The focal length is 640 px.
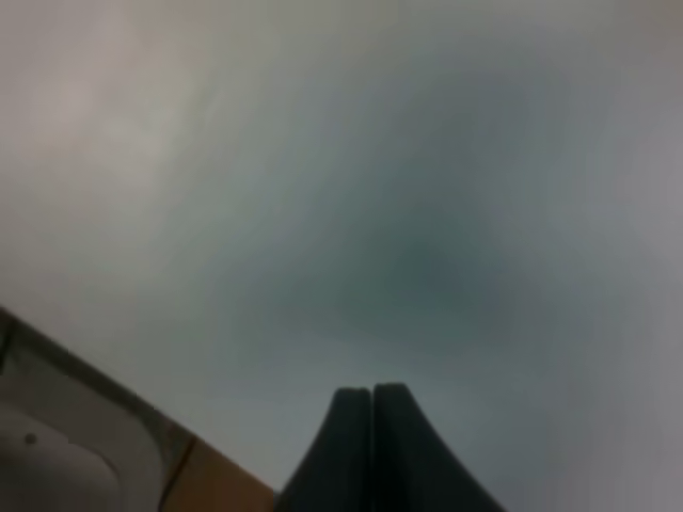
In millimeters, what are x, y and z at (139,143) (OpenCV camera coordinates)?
(-75, -44, 244)

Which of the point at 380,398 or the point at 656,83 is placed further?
the point at 656,83

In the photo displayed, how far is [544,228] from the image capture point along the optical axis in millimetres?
264

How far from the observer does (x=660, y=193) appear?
266mm

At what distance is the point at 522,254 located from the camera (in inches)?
10.43

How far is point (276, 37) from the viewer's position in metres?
0.237

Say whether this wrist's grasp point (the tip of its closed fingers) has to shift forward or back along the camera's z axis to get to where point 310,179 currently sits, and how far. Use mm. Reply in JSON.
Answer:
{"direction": "forward", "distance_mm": 127}

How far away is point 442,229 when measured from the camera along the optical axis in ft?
0.848

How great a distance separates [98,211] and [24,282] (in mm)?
40

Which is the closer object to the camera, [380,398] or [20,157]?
[380,398]

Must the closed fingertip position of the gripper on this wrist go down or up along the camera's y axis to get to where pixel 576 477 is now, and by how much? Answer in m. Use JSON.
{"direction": "down", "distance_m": 0.067}

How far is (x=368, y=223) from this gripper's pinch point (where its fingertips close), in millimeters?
141

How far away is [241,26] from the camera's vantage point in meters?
0.237

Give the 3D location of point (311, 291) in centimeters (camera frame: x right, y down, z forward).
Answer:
(-1.1, 1.3, 25.8)

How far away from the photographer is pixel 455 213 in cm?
25.7

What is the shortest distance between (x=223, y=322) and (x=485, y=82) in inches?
5.47

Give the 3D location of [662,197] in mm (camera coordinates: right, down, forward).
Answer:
(133, -26, 267)

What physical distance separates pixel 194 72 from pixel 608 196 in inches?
6.72

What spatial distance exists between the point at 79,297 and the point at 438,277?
142 mm

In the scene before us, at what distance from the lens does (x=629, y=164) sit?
262 mm

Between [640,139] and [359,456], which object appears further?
[640,139]

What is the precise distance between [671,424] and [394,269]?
0.149 m

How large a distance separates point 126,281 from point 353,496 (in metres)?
0.194

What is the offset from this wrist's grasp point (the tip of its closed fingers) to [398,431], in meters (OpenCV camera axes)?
(0.004, -0.005, -0.023)

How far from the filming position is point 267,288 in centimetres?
25.7
